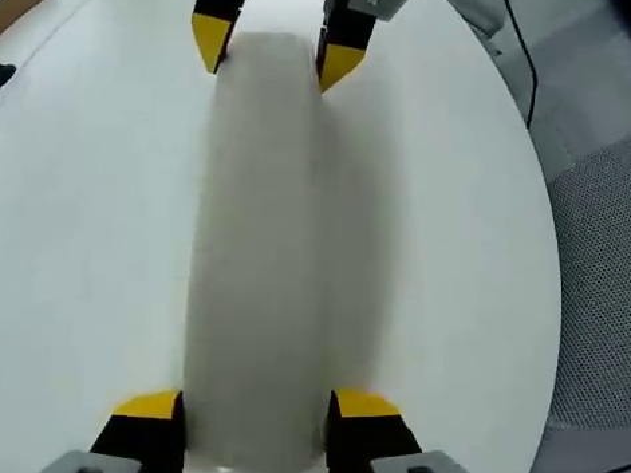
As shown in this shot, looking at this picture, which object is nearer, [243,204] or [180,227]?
[243,204]

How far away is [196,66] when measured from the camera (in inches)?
6.48

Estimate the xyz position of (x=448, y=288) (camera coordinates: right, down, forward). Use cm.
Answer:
(7.5, 2.7, 14.3)

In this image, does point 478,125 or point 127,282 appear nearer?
point 127,282

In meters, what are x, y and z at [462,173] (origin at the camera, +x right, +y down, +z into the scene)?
(0.102, -0.044, 0.171)

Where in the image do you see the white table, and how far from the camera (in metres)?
[50,274], 0.106 metres

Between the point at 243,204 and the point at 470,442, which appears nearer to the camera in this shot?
the point at 243,204

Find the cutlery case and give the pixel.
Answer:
(257, 247)

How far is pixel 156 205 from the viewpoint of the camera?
0.129 metres

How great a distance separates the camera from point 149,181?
13.2 centimetres

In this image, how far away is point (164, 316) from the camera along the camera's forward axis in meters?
0.114

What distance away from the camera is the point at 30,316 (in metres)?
0.095

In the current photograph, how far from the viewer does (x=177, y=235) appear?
0.415 ft

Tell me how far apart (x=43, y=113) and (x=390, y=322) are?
0.977 feet

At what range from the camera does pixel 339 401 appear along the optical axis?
0.086 m

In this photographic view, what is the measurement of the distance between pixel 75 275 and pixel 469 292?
220 mm

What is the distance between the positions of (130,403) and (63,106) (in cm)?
22.6

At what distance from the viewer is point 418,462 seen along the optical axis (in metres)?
0.054

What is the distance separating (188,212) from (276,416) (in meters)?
0.103
